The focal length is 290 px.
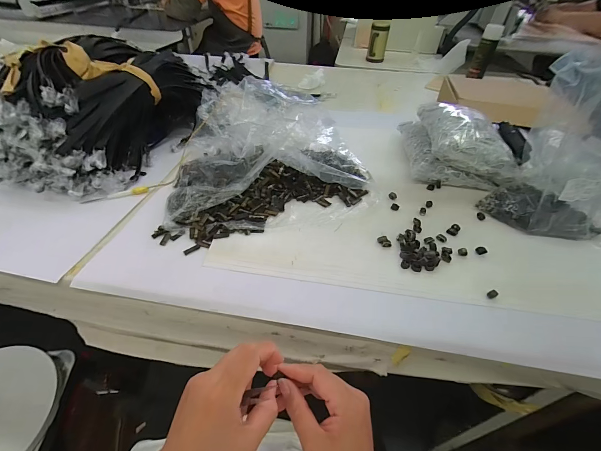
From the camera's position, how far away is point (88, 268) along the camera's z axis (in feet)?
1.530

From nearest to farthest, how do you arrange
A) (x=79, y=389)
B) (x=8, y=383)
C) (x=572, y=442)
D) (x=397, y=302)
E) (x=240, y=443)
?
1. (x=240, y=443)
2. (x=397, y=302)
3. (x=8, y=383)
4. (x=79, y=389)
5. (x=572, y=442)

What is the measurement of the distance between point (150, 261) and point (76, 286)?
4.26 inches

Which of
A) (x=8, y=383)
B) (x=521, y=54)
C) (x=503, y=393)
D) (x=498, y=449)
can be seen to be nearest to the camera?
(x=503, y=393)

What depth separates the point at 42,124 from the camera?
56.3 centimetres

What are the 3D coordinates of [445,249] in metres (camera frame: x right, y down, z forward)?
(0.263, 0.044, 0.519)

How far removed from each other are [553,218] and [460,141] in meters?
0.221

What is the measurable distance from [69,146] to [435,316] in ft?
2.492

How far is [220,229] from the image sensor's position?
0.538 metres

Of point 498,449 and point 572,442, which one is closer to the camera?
point 498,449

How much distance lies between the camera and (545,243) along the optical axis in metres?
0.627

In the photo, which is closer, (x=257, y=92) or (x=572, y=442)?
(x=257, y=92)

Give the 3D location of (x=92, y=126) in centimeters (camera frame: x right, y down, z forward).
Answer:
(-44.9, -21.3, 61.7)

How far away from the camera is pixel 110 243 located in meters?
0.511

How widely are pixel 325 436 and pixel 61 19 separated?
219.0 cm

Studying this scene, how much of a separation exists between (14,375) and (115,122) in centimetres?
57.6

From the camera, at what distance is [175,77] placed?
76.7 cm

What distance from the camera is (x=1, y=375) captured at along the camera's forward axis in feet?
1.948

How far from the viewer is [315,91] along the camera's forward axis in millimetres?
1053

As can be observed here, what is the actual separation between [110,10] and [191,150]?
1.631 meters

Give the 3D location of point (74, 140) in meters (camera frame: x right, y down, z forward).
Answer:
(-0.469, -0.175, 0.591)

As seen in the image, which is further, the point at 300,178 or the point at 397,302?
the point at 300,178

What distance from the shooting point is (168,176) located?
69.3 cm
